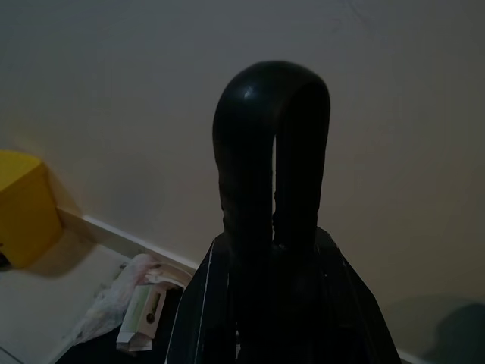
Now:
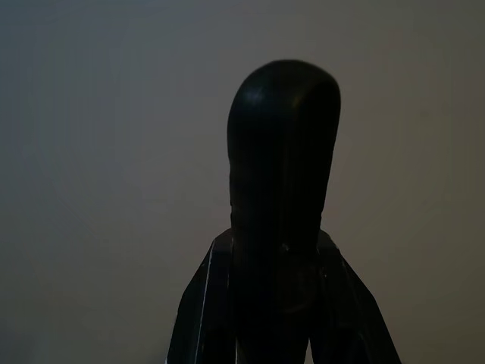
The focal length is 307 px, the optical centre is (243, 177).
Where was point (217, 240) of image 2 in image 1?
on the gripper
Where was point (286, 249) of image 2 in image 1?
on the gripper
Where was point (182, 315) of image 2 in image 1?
on the gripper
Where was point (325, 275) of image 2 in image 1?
on the gripper
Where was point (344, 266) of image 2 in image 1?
on the gripper
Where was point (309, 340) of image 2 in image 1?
on the gripper
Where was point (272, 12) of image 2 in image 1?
out of view
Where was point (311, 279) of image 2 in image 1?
on the gripper
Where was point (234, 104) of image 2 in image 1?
on the gripper
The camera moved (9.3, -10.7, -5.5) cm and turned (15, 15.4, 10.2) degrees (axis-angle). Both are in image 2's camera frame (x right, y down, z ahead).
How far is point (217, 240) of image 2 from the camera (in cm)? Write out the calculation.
Same point in image 1: it moves with the camera, so can't triangulate
Depth by eye ≈ 8.5 cm
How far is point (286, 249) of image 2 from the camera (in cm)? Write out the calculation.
Same point in image 1: it moves with the camera, so can't triangulate
Depth by eye ≈ 6.8 cm
